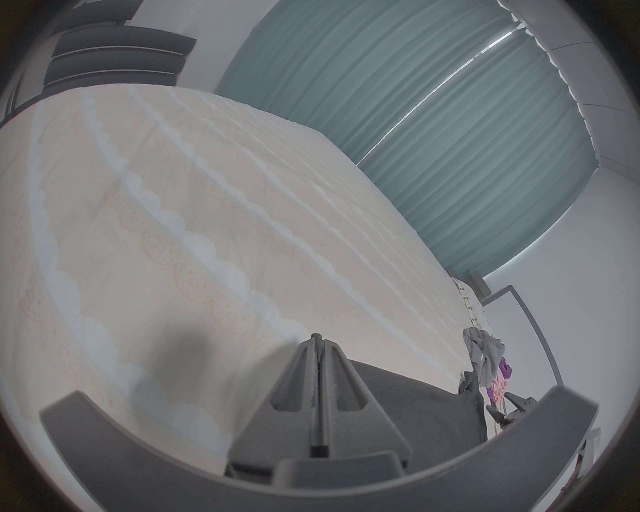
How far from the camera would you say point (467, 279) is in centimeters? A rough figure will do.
150 cm

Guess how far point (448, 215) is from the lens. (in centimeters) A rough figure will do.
130 cm

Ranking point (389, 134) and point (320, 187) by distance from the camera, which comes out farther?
Point (389, 134)

